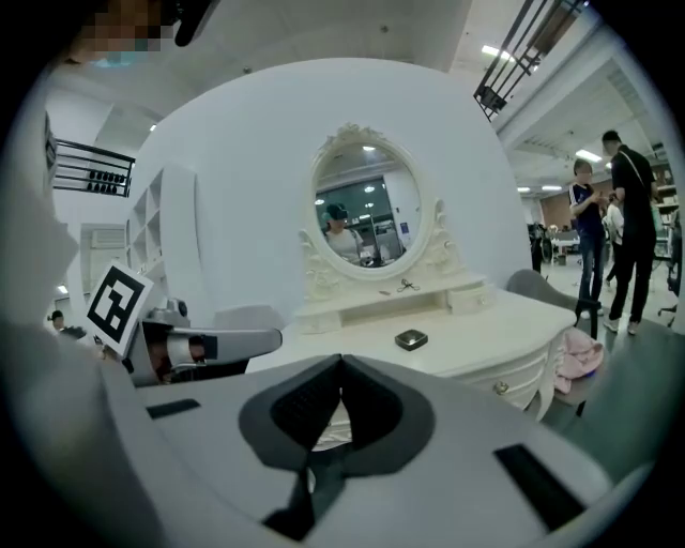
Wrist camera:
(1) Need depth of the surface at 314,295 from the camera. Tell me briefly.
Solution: About 68.3 centimetres.
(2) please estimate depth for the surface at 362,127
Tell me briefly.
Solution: Somewhere near 55.5 centimetres.
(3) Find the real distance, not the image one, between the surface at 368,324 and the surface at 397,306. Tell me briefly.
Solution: Somewhere around 14.9 centimetres.
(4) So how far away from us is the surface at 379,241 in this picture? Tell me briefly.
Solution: Maybe 67.0 centimetres.
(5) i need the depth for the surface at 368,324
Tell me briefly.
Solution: It's 56.7 centimetres away.
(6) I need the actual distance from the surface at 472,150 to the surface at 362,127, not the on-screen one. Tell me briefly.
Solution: About 54.6 centimetres, straight-line.
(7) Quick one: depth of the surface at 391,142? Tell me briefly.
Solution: Maybe 56.3 centimetres.
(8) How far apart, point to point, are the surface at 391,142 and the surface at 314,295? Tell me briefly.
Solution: They're about 74.5 centimetres apart.
